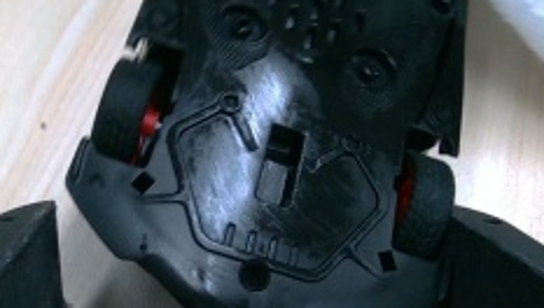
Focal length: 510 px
Q1. What distance is there between point (x=332, y=274) and point (x=279, y=3)?
[a] 0.5 in [b] 1.0 in [c] 1.9 in
A1. c

Q2. Straight-line distance, point (x=208, y=50) to point (x=204, y=178)?
[a] 0.4 in [b] 0.9 in
A2. b

Q3. Depth to point (x=208, y=50), please.
[a] 11.2 in [b] 1.9 in [c] 6.2 in [d] 3.4 in
A3. d

